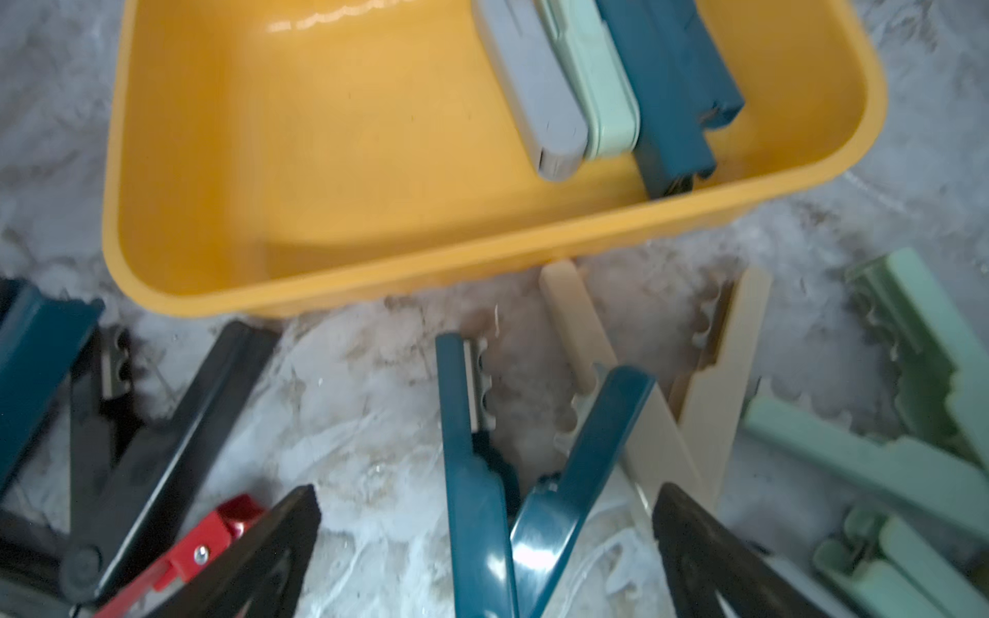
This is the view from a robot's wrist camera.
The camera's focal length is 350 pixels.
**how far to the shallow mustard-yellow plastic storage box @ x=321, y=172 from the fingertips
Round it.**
I'd put it at 23 cm.

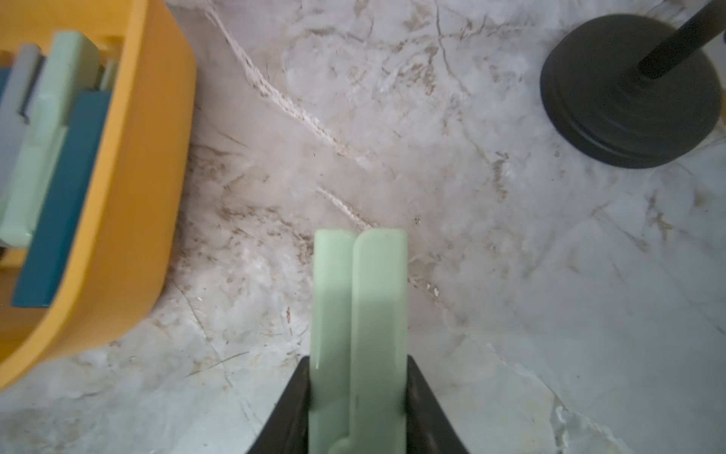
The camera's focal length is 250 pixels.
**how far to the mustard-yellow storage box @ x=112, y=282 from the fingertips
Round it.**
I'd put it at 12 cm.

